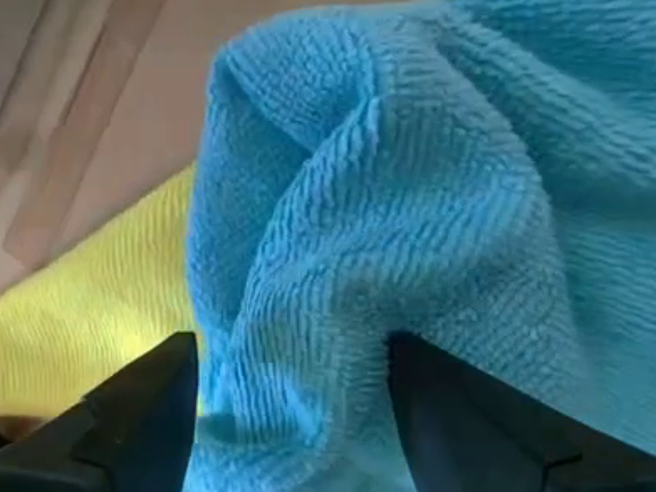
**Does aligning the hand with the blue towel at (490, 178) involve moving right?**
Yes

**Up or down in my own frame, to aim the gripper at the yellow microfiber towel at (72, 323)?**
Down

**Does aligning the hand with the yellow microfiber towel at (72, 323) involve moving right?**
No

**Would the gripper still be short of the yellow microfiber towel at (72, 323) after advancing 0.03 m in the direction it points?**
Yes

